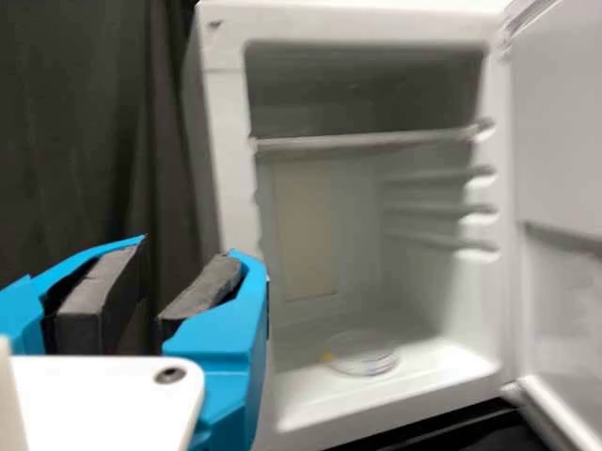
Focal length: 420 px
Query: What's the depth to the spot at column 52, row 184?
Result: Around 59.7 cm
Query: What's the depth to the spot at column 53, row 243?
Result: Around 60.4 cm
Query: What's the depth to the spot at column 66, row 154?
Result: Around 59.9 cm
